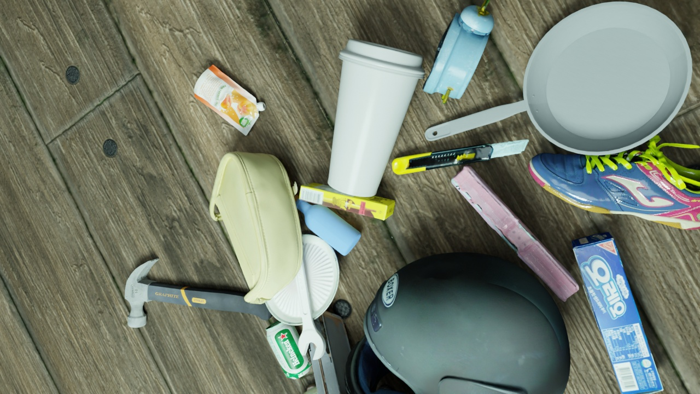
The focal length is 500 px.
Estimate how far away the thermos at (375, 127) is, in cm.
77.2
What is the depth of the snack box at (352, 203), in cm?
82.5
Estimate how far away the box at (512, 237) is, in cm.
73.7
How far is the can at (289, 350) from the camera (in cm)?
89.7
